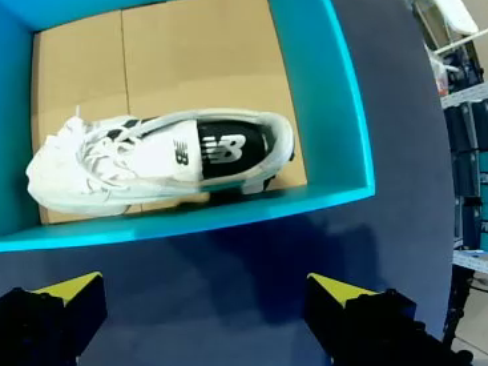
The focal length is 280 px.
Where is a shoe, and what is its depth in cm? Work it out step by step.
Pixel: (161, 156)
Edge pixels: (158, 118), (163, 201)
Size in pixels = √((163 − 158)² + (201 − 118)²) = 83 px
True size ≈ 7.4 cm
Depth = focal length × true size / size in pixels = 280 × 7.4 / 83 = 25.0 cm
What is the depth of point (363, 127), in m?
0.211
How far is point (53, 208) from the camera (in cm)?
27.9
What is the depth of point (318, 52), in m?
0.252
